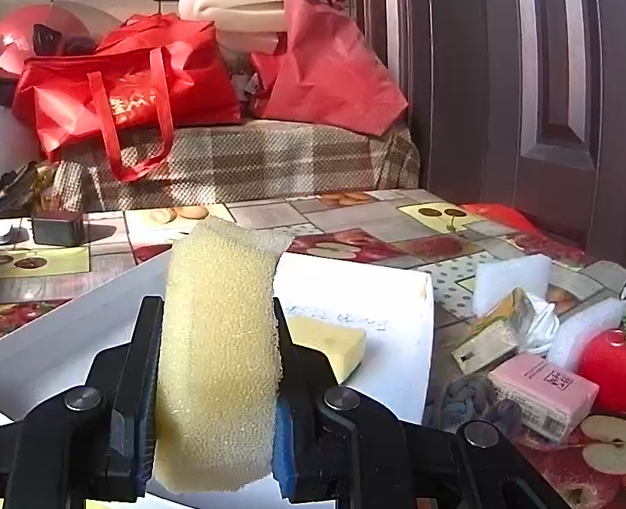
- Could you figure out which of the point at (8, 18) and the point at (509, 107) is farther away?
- the point at (509, 107)
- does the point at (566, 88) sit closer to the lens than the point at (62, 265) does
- no
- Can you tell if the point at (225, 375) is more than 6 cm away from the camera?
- yes
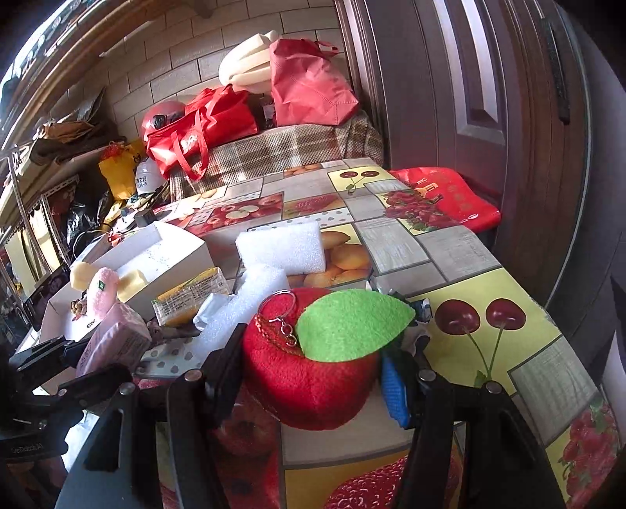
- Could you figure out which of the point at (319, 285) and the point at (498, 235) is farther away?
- the point at (498, 235)
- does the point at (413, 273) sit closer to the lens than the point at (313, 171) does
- yes
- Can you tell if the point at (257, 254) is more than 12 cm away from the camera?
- yes
